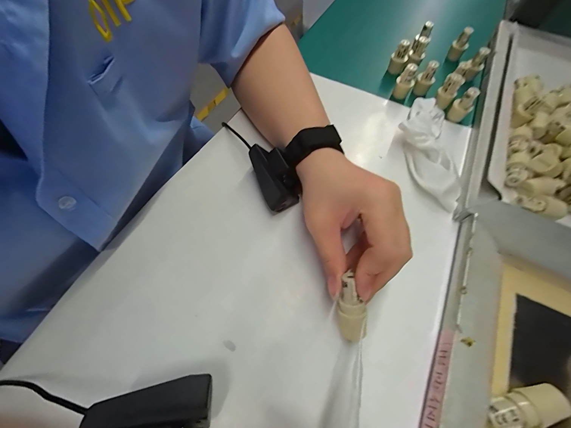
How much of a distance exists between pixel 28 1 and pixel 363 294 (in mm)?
254

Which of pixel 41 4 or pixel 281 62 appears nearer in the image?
pixel 41 4

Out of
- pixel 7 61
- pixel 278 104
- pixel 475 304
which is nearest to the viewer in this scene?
pixel 7 61

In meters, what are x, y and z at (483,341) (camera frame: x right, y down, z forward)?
(0.150, 0.097, 0.198)

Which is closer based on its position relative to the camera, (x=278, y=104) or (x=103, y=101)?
(x=103, y=101)

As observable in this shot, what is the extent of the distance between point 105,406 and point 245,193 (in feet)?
0.674

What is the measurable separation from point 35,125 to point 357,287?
22.6cm

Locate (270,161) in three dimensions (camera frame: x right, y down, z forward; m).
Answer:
(-0.015, -0.052, 0.260)

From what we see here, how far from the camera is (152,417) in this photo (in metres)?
0.151

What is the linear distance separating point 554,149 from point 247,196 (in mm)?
360

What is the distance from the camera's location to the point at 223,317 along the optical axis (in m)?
0.226

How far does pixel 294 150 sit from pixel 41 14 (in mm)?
183

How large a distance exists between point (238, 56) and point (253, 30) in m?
0.031

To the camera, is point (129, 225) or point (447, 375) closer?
point (447, 375)

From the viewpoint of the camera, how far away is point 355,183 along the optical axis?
0.203 meters

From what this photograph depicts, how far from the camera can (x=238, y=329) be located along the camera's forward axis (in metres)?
0.222

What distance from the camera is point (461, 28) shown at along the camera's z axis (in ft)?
2.105

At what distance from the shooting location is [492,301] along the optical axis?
0.212 meters

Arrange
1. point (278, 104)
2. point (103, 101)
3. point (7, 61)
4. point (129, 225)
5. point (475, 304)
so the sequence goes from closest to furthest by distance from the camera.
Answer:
point (7, 61)
point (103, 101)
point (475, 304)
point (129, 225)
point (278, 104)

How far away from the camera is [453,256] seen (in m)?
0.244

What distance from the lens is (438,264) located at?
9.68 inches

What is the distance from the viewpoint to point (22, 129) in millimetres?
145

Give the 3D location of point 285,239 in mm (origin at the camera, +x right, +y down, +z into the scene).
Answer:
(0, 25, 259)
